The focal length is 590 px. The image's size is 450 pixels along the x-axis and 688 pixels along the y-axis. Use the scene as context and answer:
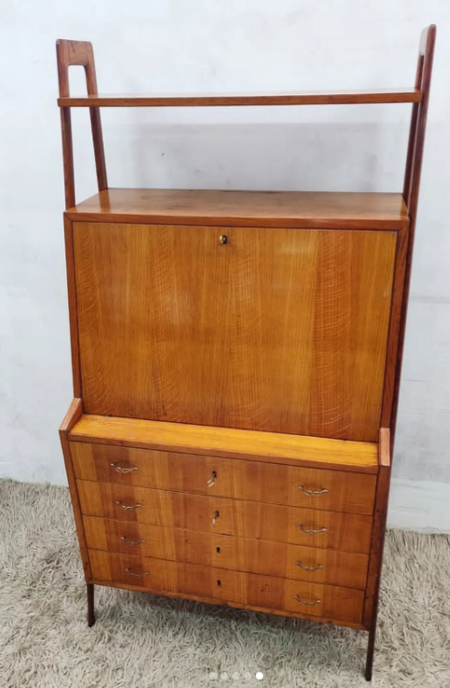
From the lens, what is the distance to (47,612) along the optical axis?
1.85m

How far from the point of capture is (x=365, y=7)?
59.7 inches

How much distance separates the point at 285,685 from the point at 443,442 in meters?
0.92

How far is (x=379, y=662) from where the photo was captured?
170cm

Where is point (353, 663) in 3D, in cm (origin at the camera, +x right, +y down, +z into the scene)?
(37, 92, 169)

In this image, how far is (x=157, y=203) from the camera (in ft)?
4.97

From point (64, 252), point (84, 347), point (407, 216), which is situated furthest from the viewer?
point (64, 252)

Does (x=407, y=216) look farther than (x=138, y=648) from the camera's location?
No

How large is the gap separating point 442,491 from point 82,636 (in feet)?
4.26

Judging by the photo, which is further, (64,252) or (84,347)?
(64,252)

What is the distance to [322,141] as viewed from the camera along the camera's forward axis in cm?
166

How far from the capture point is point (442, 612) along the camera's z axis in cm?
182

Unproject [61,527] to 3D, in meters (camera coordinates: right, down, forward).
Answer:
(-0.61, 0.68, 2.19)

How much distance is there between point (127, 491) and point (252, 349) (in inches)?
21.3

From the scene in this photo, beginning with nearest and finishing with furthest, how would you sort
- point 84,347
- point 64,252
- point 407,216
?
point 407,216 < point 84,347 < point 64,252

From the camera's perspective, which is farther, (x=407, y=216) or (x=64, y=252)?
(x=64, y=252)

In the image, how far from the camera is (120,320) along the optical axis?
1502 mm

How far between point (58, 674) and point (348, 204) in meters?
1.52

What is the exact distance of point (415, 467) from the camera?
6.75 feet

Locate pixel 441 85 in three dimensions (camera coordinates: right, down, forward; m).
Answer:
(0.58, -0.69, 1.56)

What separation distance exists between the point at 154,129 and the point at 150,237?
51cm

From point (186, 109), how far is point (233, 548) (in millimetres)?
1248

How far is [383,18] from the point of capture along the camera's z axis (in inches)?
59.8
